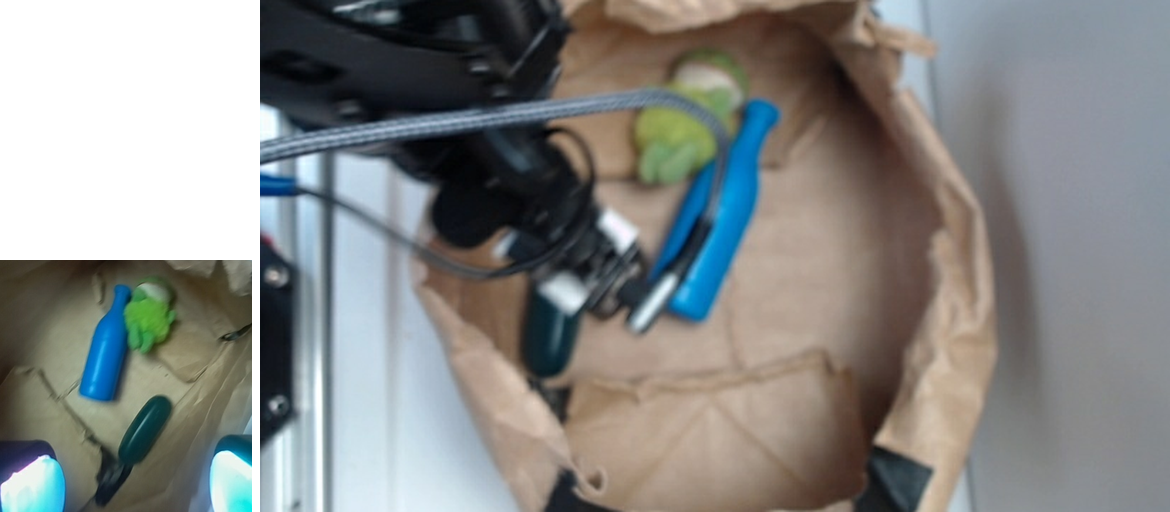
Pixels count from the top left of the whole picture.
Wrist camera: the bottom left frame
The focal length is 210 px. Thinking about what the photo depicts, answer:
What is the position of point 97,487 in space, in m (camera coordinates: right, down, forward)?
(-0.028, 0.100, 0.204)

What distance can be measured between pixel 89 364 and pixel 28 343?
3.27 inches

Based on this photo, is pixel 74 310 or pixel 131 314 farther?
pixel 74 310

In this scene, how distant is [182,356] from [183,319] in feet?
0.121

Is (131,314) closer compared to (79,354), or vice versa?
(131,314)

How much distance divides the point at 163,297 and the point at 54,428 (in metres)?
0.168

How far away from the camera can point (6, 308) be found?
0.654 feet

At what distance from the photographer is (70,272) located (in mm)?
213

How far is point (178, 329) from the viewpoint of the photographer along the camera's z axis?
0.204m

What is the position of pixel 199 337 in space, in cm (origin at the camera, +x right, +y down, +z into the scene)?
(7.2, -4.7, 20.1)

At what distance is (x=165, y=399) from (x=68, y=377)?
103 millimetres

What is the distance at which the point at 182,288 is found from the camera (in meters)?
0.200

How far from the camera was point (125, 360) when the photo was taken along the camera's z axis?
215 millimetres

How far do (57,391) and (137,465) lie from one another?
11.1cm

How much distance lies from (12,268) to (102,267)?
0.087 m

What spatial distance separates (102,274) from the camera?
209mm

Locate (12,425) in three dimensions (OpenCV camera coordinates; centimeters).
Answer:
(-12.2, 4.3, 22.4)

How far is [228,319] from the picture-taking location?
17.5 cm

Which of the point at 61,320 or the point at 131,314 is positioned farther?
the point at 61,320

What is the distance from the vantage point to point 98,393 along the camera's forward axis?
0.189 m

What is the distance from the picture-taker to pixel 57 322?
0.726ft
